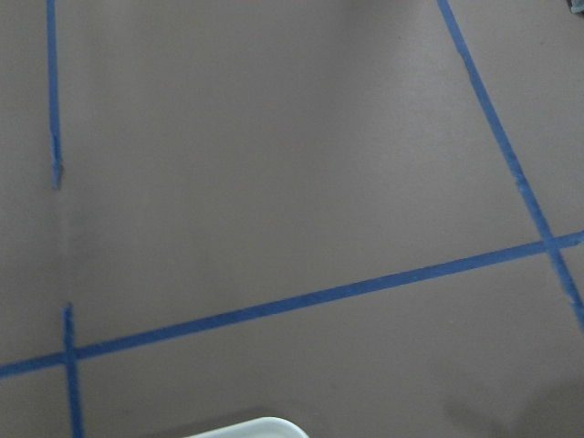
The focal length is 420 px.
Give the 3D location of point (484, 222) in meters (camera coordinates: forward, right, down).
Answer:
(0.366, 0.166, 0.001)

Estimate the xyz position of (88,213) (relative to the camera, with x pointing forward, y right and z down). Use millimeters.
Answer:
(410, -197, -8)

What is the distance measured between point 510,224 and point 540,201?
3.5 cm

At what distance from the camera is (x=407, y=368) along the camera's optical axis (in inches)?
13.32

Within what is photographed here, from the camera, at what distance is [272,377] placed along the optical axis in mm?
348

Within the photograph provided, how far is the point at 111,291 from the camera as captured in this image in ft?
1.259

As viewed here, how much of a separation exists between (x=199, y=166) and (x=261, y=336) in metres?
0.171

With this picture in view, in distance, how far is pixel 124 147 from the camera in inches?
16.78

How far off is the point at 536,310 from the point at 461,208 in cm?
10.1

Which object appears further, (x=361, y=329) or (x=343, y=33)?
(x=343, y=33)

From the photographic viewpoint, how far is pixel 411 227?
1.221ft

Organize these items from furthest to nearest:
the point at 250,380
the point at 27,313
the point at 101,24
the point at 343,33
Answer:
the point at 101,24 > the point at 343,33 > the point at 27,313 > the point at 250,380

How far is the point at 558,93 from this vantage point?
39.3 cm

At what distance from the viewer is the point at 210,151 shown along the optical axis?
1.361 ft

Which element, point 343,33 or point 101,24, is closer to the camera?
point 343,33

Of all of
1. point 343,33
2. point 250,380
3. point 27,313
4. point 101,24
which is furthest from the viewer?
point 101,24

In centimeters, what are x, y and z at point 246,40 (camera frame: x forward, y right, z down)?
(44.8, -4.8, -19.1)

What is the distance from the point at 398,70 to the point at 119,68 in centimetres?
29.2

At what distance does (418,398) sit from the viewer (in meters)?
0.331

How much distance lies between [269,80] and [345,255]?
196 mm

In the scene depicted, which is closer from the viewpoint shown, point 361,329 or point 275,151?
point 361,329

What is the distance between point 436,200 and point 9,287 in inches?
15.83

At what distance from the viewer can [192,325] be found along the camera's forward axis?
1.198 ft
